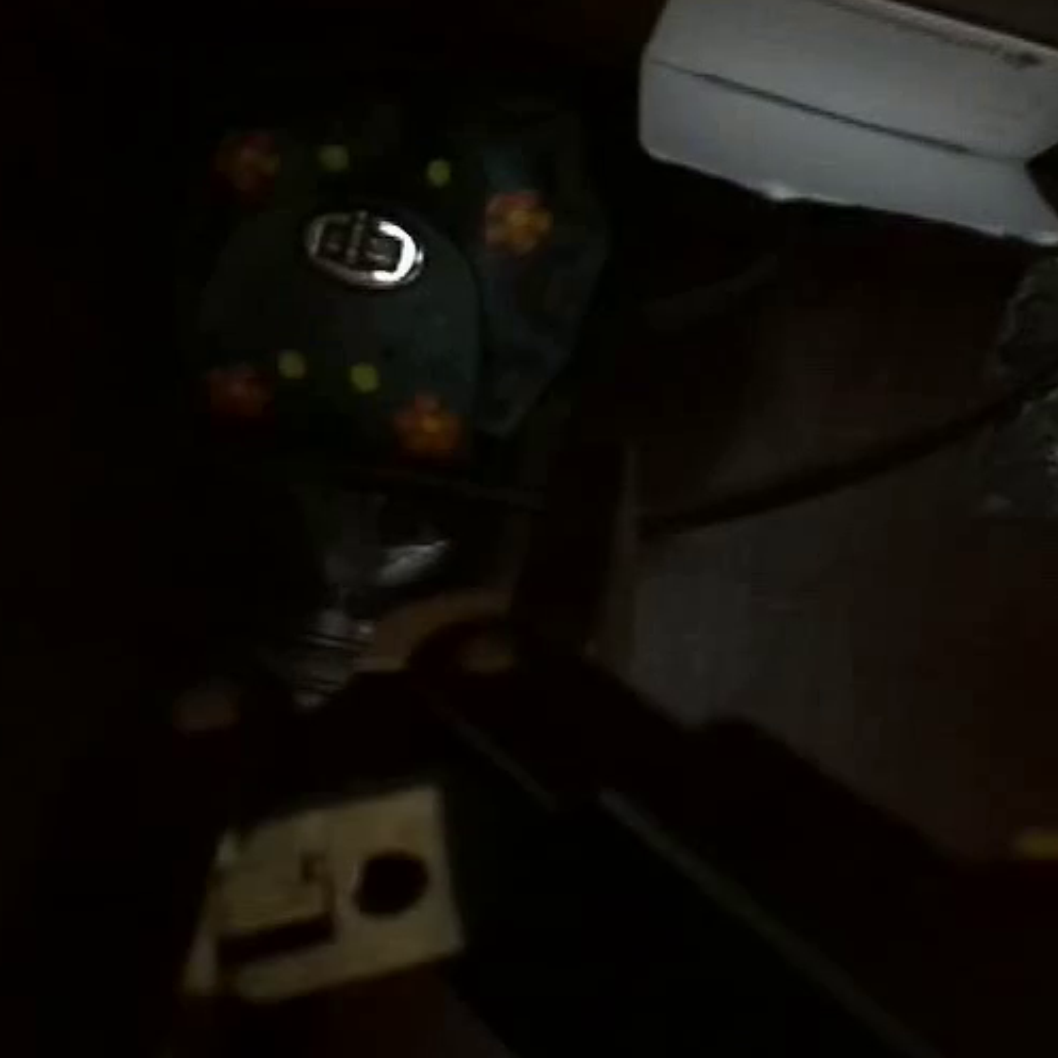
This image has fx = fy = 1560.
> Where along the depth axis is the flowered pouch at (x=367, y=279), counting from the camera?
Depth: 34 centimeters.
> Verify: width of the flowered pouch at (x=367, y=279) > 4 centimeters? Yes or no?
Yes.
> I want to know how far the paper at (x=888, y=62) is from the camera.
32 centimeters.
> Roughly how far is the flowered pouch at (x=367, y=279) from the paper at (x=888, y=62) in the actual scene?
About 12 centimeters apart.
